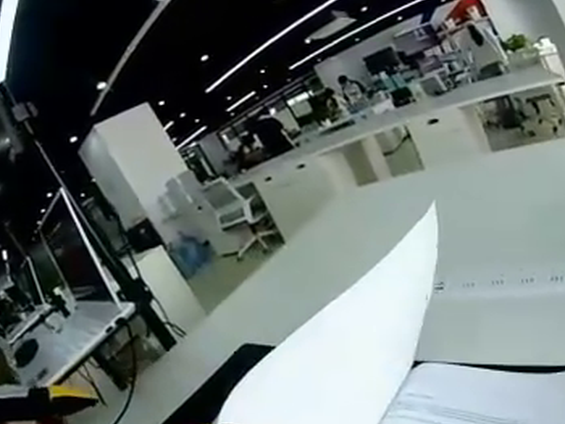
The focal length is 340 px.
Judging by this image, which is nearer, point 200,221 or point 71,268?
point 71,268

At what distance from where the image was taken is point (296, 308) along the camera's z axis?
553mm

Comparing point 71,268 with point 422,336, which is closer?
point 422,336

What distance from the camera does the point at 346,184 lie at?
2813 mm

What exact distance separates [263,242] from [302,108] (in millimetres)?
3048

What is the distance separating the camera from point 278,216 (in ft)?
10.255

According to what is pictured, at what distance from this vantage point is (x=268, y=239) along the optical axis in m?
3.594

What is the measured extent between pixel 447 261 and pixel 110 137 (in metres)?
4.639

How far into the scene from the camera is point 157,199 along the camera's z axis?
14.162 feet

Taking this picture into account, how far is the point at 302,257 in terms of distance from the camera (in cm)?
76.9

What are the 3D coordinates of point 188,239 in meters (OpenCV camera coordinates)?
(-1.201, 0.340, 4.226)

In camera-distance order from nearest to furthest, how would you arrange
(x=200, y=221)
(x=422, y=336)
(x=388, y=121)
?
(x=422, y=336) < (x=388, y=121) < (x=200, y=221)

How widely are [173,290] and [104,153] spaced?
3.091 m

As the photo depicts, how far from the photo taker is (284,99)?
18.662 feet

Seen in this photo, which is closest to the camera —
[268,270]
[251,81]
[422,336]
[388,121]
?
[422,336]

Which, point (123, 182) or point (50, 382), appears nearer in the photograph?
point (50, 382)

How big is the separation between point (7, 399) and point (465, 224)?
0.679 metres

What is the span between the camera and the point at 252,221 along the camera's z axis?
10.785 ft

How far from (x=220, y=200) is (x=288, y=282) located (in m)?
2.873

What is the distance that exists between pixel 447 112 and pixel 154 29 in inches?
122.28

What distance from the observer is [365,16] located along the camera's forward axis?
17.923 feet

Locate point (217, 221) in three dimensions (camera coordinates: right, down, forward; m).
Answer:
(-0.688, 0.099, 3.565)

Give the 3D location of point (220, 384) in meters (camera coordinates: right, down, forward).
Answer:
(-0.082, 0.243, 0.431)
